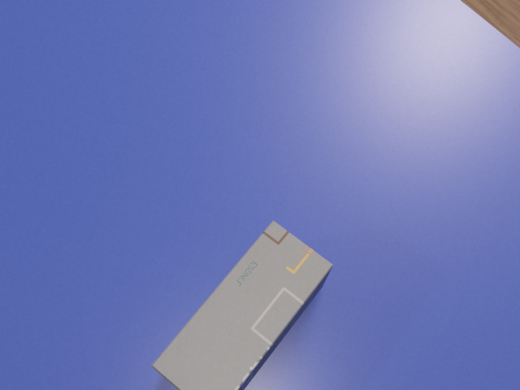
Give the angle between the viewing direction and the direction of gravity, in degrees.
23°
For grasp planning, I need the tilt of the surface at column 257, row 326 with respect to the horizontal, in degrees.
0°
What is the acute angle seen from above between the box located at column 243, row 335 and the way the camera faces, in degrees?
35°
